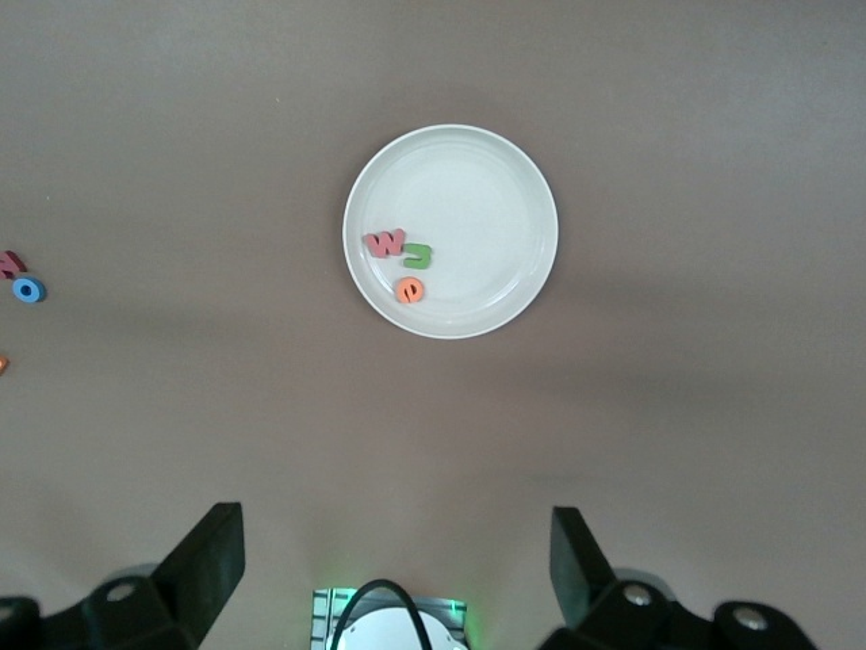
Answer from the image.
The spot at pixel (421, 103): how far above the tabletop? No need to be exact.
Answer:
0 centimetres
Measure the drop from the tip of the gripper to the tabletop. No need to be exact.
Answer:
37 centimetres
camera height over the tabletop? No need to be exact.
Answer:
51 centimetres
